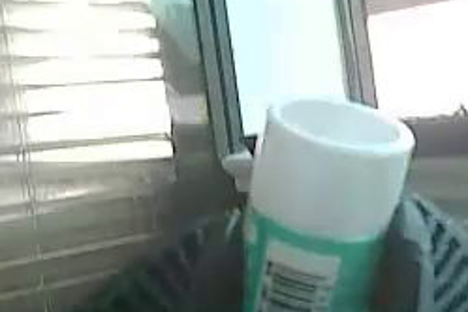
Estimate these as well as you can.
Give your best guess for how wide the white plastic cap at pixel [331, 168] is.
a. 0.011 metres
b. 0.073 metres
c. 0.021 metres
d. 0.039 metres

c.

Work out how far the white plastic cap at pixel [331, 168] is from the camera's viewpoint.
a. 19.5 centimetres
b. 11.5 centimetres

b.

